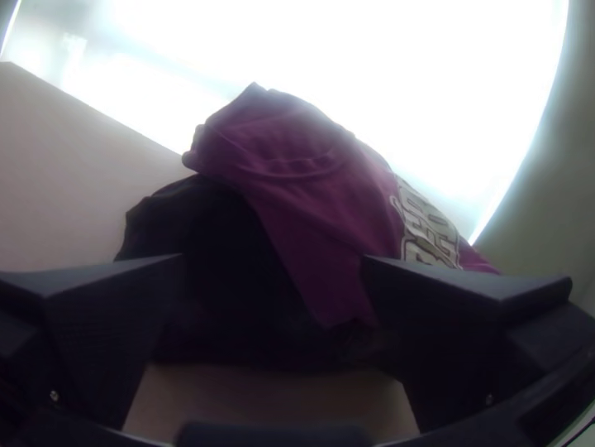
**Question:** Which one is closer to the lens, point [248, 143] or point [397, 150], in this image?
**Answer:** point [248, 143]

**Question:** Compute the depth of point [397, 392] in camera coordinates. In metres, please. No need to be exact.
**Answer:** 0.27

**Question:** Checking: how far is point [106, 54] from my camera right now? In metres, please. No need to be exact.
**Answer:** 0.58

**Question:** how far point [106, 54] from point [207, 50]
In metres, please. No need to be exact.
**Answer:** 0.34

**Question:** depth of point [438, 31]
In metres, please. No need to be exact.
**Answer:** 0.53

